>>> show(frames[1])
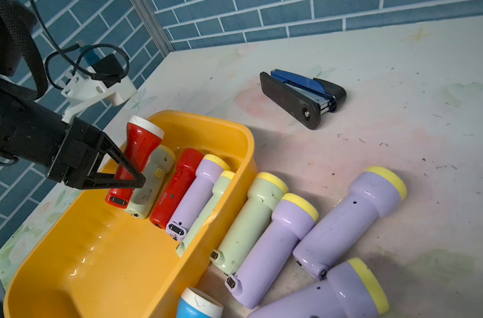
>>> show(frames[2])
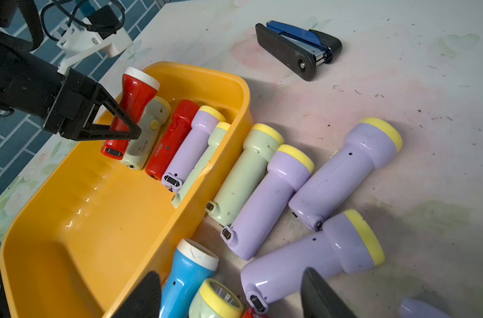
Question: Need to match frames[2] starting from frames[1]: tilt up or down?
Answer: down

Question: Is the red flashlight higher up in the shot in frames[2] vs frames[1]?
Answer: yes

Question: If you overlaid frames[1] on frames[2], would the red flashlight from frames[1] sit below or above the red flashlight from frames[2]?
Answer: below

